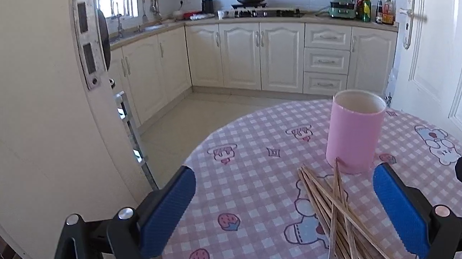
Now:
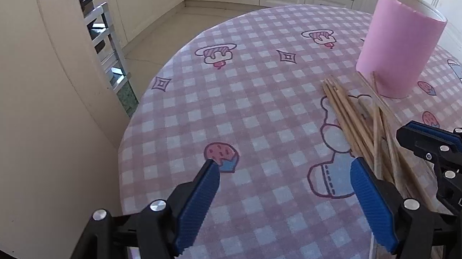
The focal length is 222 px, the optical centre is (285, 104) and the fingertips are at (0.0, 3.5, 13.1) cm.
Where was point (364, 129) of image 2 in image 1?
[325, 201]
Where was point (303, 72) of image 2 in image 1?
[284, 163]
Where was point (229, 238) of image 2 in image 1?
out of view
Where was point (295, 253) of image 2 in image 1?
out of view
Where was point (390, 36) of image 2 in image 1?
[341, 134]
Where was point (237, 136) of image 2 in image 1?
[238, 209]
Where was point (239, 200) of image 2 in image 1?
[240, 246]
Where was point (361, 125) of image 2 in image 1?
[322, 199]
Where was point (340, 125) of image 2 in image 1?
[309, 198]
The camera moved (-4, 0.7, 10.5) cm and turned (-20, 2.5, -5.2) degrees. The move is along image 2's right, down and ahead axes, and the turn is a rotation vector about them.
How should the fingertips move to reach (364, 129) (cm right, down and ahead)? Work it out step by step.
In image 1: (325, 201)
Lens distortion: small
Corrected for the turn = (325, 201) rotated by (20, -2.5, 5.2) degrees = (307, 120)
Shift in x = 307 − 364 = -57 px
Pixels from centre = 307 − 285 = 22 px
Depth = (focal length × move right − pixels from centre × move ahead) ÷ shift = (222 × (-4) − 22 × 10.5) ÷ (-57) = (-888 − 231) ÷ (-57) = -1119 ÷ (-57) = 19.6 cm
Right of the camera ≈ 7.4 cm
Down from the camera ≈ 2.4 cm
From the fingertips = (right, down, depth) − fingertips = (7.4, 2.4, 19.6) − (0.0, 3.5, 13.1) = (7.4, -1.1, 6.5) cm
Between the fingers? no
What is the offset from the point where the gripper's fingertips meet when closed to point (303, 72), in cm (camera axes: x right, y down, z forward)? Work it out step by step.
In image 1: (284, 163)
Lens distortion: small
Corrected for the turn = (284, 163) rotated by (20, -2.5, 5.2) degrees = (273, 83)
Shift in x = 273 − 303 = -30 px
Pixels from centre = 273 − 285 = -12 px
Depth = (focal length × move right − pixels from centre × move ahead) ÷ shift = (222 × (-4) − (-12) × 10.5) ÷ (-30) = (-888 − (-126)) ÷ (-30) = -762 ÷ (-30) = 25.4 cm
Right of the camera = (x − centre x) × depth ÷ focal length = (303 − 285) × 25.4 ÷ 222 = 2.1 cm
Down from the camera = (y − centre y) × depth ÷ focal length = (72 − 104) × 25.4 ÷ 222 = -3.7 cm
From the fingertips = (right, down, depth) − fingertips = (2.1, -3.7, 25.4) − (0.0, 3.5, 13.1) = (2.1, -7.2, 12.3) cm
Between the fingers? no
